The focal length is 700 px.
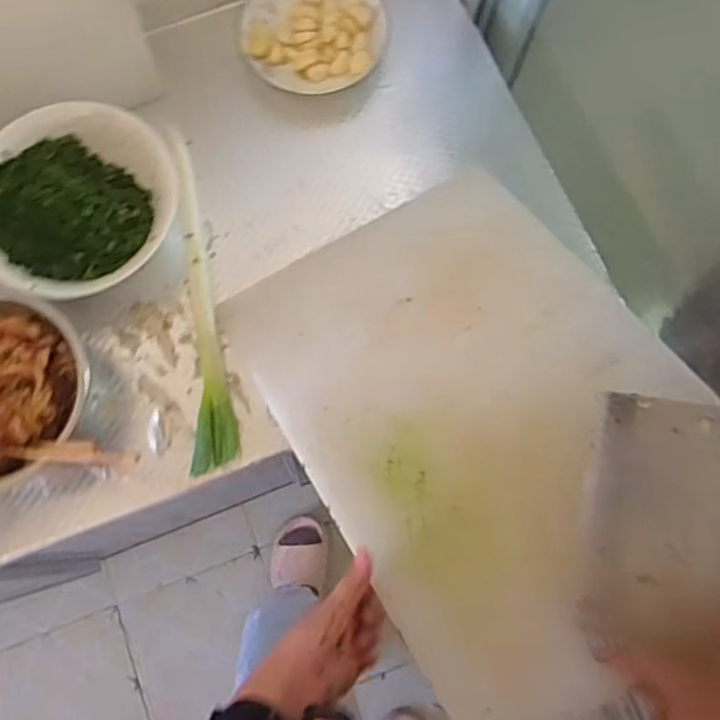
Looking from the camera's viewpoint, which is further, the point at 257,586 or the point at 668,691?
the point at 257,586

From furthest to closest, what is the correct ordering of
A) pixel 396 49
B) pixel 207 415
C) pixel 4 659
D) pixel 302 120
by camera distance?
pixel 4 659, pixel 396 49, pixel 302 120, pixel 207 415

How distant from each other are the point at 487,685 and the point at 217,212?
0.56 m

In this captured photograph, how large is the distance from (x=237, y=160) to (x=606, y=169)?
0.44 m

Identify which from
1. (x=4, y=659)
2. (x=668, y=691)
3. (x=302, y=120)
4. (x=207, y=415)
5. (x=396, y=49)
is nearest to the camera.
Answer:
(x=668, y=691)

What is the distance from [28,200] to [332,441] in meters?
0.40

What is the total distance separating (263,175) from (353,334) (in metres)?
0.25

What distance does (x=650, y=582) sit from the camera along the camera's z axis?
22.18 inches

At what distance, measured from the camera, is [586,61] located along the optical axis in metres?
0.85

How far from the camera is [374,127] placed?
86.2cm

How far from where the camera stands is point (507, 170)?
2.959ft

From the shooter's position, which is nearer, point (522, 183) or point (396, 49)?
point (522, 183)

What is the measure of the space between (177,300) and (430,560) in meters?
0.39

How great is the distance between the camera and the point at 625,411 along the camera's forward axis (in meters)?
0.60

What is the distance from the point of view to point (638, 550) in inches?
22.59

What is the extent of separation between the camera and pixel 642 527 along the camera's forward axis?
57.8 cm

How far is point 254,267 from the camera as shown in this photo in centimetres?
78.2

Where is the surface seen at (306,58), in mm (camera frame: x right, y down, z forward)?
(-66, -363, 837)

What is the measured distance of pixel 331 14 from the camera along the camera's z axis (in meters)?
0.85

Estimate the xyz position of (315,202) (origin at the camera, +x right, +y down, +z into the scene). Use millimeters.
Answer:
(-54, -183, 811)

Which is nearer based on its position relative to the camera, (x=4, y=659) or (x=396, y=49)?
(x=396, y=49)

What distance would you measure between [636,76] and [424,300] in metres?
0.37

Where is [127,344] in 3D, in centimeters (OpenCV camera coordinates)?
(-25.8, -1.8, 75.4)
